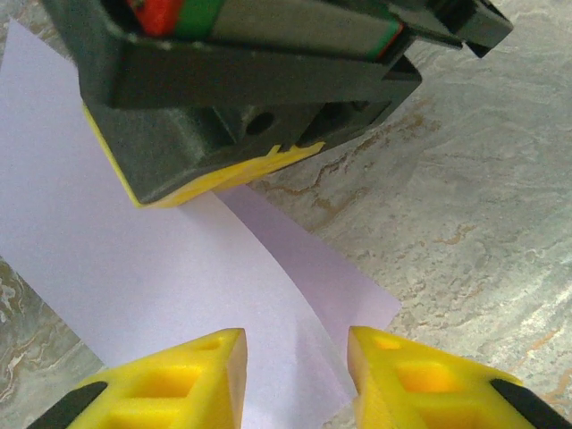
the surface at (114,358) depth:
15 centimeters
more distant: the surface at (164,201) or the surface at (472,231):
The surface at (472,231)
camera-nearest of the surface at (75,248) and the surface at (542,133):
The surface at (542,133)
how much farther the surface at (46,269) is than the surface at (400,206):
2 centimeters
